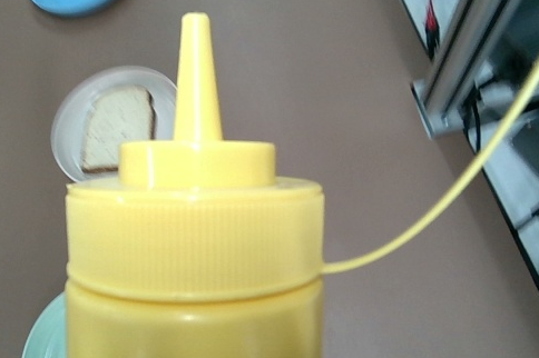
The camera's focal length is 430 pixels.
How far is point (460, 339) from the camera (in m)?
0.473
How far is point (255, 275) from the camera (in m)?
0.083
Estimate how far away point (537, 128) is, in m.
0.502
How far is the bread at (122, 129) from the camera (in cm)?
64.5
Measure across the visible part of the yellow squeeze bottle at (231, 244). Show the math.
Real size ≈ 5.6 cm
Edge pixels: (67, 243), (321, 246)
Size in the image = √((321 − 67)² + (246 − 243)²) = 254 px
